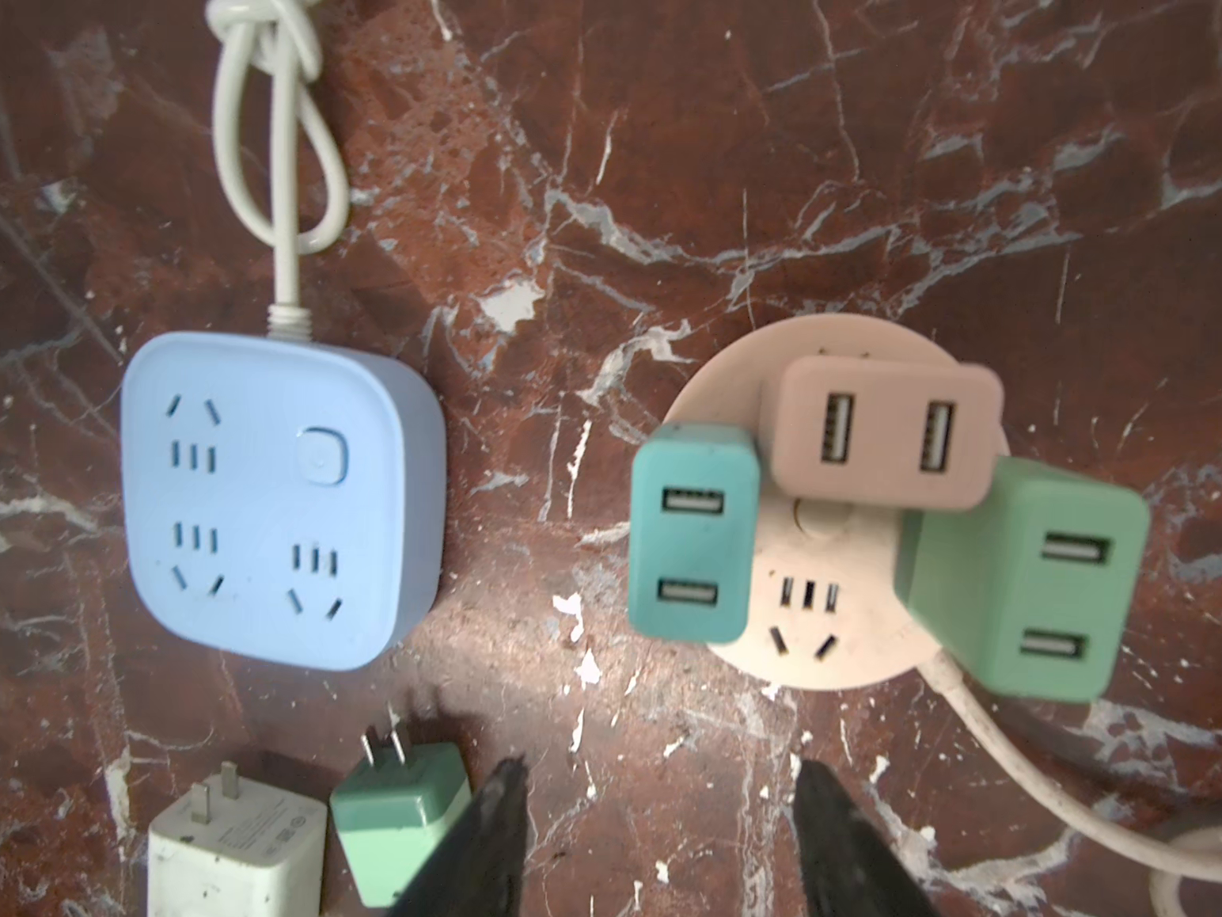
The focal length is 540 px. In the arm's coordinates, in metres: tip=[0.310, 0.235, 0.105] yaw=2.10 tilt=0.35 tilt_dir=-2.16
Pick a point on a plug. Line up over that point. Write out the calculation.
Plug: pixel (697, 460)
Where the gripper would land: (691, 588)
Gap right in the image ≈ 0.007 m
Gap up in the image ≈ 0.052 m
Image right, in the arm's axes = (cos(yaw), sin(yaw)) = (cos(2.10), sin(2.10)) = (-0.505, 0.863)
Image up, in the arm's axes = (-sin(yaw), cos(yaw)) = (-0.863, -0.505)
Move = gap right × image right + gap up × image up = 0.007 × (-0.505, 0.863) + 0.052 × (-0.863, -0.505) = (-0.048, -0.020) m
Goal = tip + move = (0.310, 0.235) + (-0.048, -0.020) = (0.262, 0.215) m
Length of the move = √((-0.048)² + (-0.020)²) = 0.052 m
Lined up before the move (within 0.02 m)? 0.052 ≥ 0.02, so no
